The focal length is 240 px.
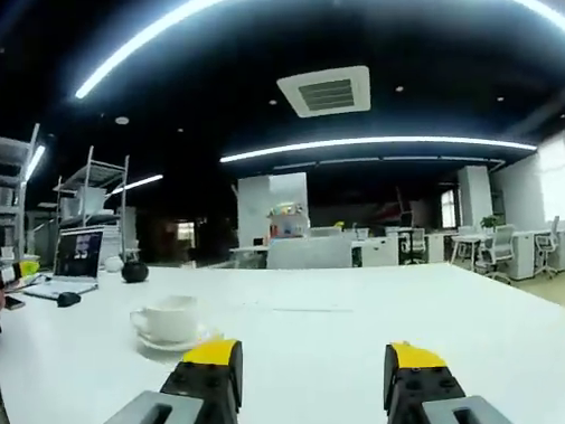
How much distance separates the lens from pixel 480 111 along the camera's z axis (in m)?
2.27

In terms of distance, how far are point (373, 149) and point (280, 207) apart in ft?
7.14

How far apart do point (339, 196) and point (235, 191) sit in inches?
98.56

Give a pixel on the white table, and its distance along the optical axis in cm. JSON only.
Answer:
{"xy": [488, 345], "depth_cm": 19.0}

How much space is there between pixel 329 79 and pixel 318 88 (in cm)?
19.4

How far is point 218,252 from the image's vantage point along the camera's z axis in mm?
5323

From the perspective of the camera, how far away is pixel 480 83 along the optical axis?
5.679ft

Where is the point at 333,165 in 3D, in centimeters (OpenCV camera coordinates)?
(115.5, -109.0, 525.2)

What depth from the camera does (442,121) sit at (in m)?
2.84

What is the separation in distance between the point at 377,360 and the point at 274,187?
4343mm

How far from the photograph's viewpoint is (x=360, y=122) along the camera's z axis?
10.655 ft

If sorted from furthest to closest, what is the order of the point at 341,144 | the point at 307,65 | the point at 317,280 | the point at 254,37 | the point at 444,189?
the point at 444,189 → the point at 341,144 → the point at 307,65 → the point at 254,37 → the point at 317,280

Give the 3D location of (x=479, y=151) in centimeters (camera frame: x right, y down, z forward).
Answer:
(418.0, -146.7, 369.3)

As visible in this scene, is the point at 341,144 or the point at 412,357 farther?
the point at 341,144

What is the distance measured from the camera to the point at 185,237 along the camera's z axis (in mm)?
5181

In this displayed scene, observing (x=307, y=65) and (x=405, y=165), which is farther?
(x=405, y=165)

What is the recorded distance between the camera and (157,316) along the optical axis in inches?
11.35

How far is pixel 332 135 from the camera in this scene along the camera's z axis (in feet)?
12.34
